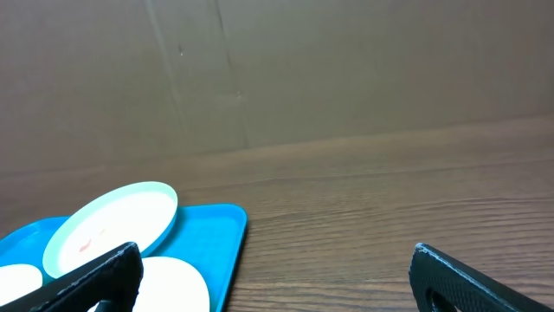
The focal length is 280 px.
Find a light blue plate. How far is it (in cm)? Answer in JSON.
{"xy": [108, 227], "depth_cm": 44.0}
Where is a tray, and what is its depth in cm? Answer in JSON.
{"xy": [221, 238], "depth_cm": 38.5}
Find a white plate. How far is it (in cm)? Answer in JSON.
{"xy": [173, 284], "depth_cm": 31.2}
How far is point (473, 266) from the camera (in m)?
0.282
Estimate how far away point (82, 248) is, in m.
0.403
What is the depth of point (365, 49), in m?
0.537
